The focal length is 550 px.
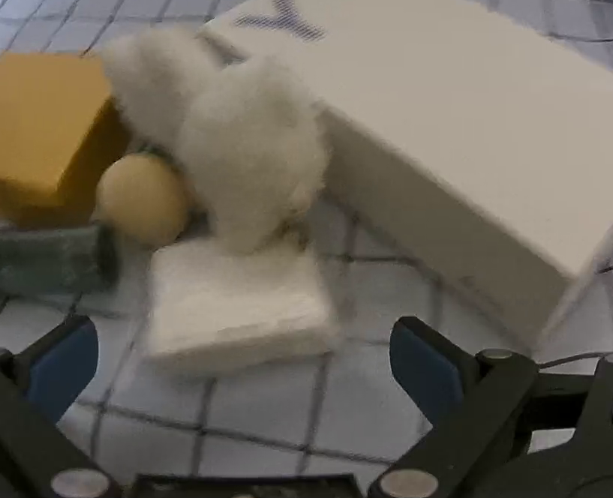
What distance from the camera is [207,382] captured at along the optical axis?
0.180 m

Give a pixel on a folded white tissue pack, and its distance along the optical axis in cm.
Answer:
(242, 301), 17.4 cm

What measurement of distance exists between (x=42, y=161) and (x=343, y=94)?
0.127m

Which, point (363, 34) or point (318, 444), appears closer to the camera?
point (318, 444)

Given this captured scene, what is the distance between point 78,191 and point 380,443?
157 mm

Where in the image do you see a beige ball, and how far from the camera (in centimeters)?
(143, 199), 20.4 centimeters

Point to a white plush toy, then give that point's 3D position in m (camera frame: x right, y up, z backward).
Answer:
[242,135], at (-0.018, 0.032, -0.156)

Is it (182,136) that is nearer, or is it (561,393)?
(561,393)

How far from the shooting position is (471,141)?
173mm

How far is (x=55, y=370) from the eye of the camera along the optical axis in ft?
0.338

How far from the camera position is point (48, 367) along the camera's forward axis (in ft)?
0.330

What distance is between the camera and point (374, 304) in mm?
198

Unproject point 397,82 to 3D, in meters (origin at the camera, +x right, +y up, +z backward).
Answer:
(0.033, 0.058, -0.191)

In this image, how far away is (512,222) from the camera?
6.08 inches

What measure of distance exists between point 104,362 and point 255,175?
0.089 meters

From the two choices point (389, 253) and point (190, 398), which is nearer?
point (190, 398)

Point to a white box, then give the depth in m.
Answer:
(481, 142), 0.171 m

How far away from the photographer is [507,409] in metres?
0.076

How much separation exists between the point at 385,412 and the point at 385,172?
7.8cm

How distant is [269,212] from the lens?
173 millimetres

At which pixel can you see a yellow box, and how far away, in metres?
(31, 135), 0.223 metres

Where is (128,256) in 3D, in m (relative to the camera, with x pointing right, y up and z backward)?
(-0.073, -0.004, -0.224)
